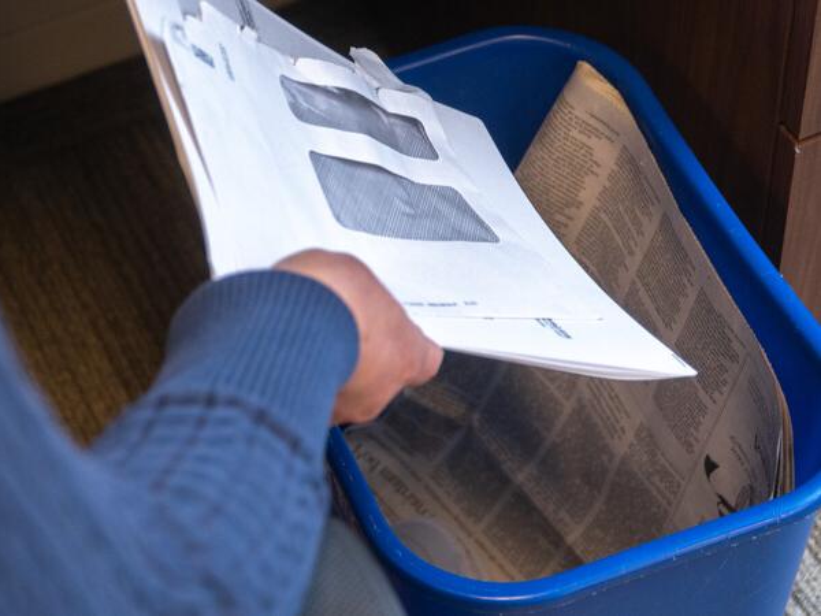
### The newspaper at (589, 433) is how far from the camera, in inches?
50.1 inches

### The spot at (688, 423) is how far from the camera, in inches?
46.4 inches

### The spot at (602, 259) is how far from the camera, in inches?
50.2 inches

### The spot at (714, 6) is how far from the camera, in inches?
45.6 inches

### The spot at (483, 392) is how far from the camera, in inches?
52.5 inches

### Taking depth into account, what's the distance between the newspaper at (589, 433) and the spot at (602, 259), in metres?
0.118 metres

